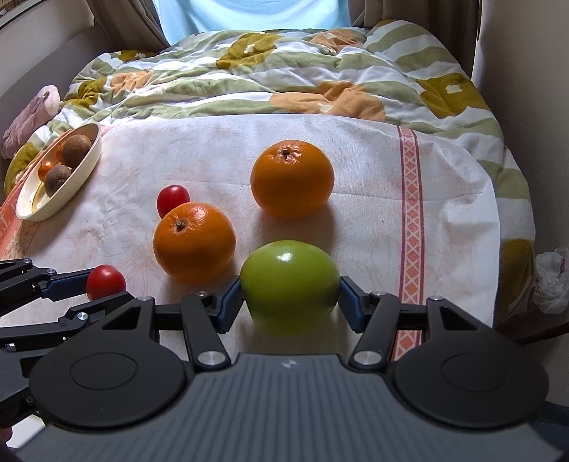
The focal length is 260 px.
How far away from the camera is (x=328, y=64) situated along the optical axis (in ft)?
2.177

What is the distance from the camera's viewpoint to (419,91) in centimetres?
58.3

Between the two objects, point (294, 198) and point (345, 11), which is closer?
point (294, 198)

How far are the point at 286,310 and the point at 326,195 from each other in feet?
0.315

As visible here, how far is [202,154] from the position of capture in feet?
0.894

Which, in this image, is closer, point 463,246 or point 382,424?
point 382,424

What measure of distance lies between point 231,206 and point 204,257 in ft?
0.237

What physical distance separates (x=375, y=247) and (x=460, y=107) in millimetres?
560

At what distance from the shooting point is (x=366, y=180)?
0.220 m

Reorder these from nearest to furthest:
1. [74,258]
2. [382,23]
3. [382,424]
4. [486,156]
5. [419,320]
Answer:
[382,424] → [419,320] → [74,258] → [486,156] → [382,23]

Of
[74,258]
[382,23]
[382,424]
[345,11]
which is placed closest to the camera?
[382,424]

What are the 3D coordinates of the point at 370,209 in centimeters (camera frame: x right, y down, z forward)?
(6.5, -0.7, 20.2)

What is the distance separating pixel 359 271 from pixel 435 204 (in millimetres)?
86

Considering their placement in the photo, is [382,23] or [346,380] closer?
[346,380]

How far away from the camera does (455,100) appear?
52.5 cm

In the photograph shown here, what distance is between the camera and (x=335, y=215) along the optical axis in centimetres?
20.3

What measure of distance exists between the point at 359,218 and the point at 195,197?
5.81 inches

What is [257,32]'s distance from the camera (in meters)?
0.860

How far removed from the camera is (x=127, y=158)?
29.6 centimetres

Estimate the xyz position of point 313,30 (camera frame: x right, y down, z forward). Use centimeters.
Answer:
(12.0, -86.3, 98.7)

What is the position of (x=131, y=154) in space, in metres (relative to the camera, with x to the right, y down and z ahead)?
(-0.206, -0.085, 0.300)

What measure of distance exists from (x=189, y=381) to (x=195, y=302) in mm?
43

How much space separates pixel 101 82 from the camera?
889mm
